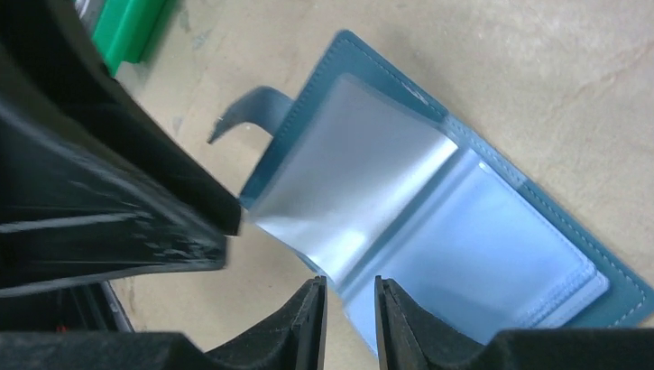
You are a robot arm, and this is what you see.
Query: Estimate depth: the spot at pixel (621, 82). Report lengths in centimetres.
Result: approx. 12.9 centimetres
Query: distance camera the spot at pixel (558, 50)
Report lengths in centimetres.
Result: approx. 14.4 centimetres
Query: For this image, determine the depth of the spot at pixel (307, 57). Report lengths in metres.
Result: approx. 0.239 metres
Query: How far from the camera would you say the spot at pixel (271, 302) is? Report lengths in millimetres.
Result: approx. 235 millimetres
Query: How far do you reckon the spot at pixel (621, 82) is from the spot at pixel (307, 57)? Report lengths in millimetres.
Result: approx. 163 millimetres
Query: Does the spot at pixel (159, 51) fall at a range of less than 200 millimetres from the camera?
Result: no
